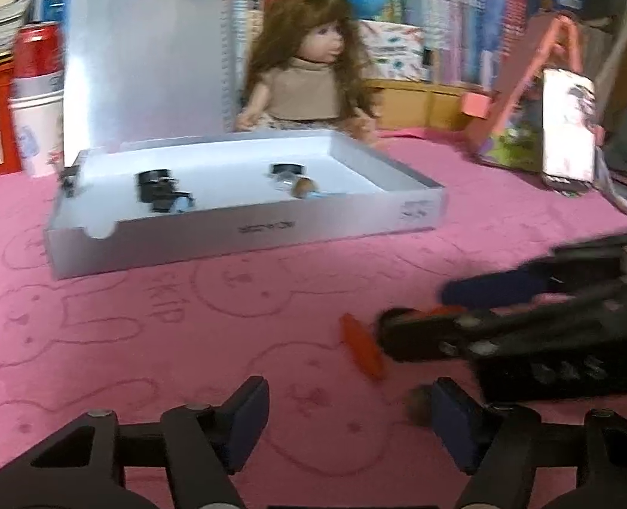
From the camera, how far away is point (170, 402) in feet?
0.598

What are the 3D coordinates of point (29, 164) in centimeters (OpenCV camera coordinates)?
(-35.0, -11.3, 46.0)

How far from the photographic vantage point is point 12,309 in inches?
9.02

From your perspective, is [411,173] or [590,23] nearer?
[411,173]

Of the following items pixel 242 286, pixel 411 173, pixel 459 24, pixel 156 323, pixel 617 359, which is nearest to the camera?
pixel 617 359

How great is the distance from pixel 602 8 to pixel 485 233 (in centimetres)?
83.2

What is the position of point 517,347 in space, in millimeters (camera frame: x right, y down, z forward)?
(63, 29, 125)

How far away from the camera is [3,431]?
15.1 centimetres

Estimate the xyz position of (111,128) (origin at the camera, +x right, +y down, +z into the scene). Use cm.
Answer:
(-24.8, -15.5, 49.0)

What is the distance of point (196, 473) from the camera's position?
0.071 metres

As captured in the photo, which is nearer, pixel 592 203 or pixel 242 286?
pixel 242 286

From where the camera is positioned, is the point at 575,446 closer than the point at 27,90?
Yes

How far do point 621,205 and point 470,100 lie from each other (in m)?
0.266

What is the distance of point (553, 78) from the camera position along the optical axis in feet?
1.674

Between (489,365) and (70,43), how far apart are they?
56.8cm

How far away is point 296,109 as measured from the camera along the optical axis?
581 mm

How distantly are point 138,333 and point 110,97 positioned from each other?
1.272ft

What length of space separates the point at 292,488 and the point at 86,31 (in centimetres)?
56.1

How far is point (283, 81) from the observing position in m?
0.564

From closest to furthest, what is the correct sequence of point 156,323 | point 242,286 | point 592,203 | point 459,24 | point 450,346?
point 450,346, point 156,323, point 242,286, point 592,203, point 459,24

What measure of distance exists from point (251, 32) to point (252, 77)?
87mm

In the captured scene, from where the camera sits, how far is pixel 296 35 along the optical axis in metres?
0.516

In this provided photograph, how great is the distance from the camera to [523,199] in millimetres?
482
